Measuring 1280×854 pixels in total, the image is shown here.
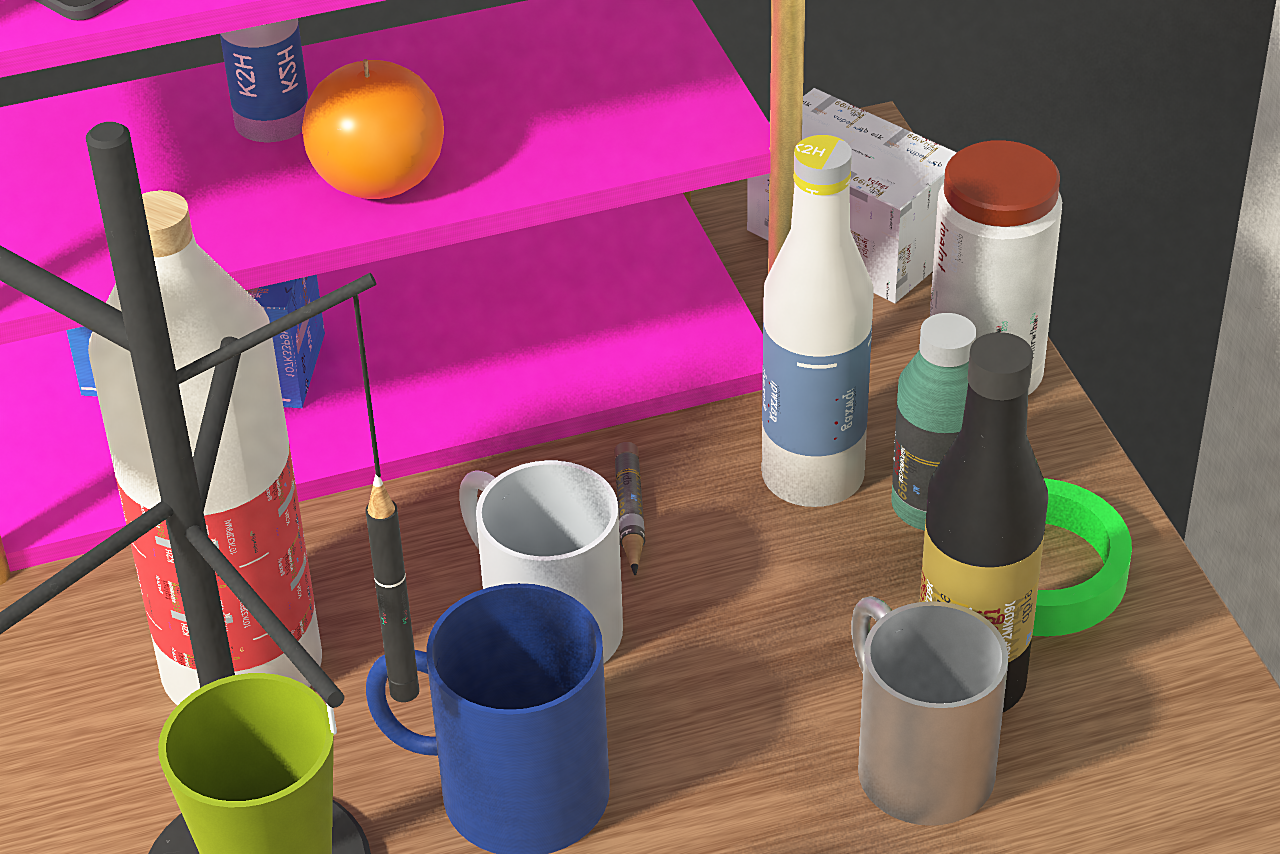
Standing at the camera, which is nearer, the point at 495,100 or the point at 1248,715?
the point at 1248,715

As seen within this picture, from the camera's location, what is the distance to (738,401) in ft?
5.104

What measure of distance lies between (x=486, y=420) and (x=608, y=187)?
0.180 meters

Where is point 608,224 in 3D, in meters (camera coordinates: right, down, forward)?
(-0.020, -0.130, 1.661)

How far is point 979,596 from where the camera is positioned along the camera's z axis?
1.305m

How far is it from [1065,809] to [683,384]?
1.208ft

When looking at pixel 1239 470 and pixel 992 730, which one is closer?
pixel 992 730

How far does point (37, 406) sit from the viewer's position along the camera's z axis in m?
1.546

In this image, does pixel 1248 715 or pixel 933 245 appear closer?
pixel 1248 715

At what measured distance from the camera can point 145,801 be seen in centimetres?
134.1

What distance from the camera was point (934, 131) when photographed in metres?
2.767

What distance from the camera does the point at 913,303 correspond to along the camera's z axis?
161.9cm

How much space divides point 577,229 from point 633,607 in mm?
321

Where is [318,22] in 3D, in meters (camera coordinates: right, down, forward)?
(-0.366, -0.461, 2.946)

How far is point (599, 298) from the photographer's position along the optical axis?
1.607 meters

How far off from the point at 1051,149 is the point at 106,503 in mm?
1497

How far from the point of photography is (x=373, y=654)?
4.633 ft
